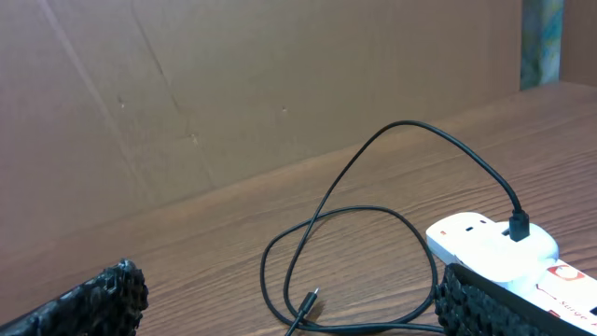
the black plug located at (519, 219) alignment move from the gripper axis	right 17.2 cm, then down 6.3 cm
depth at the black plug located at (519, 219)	23.2 cm
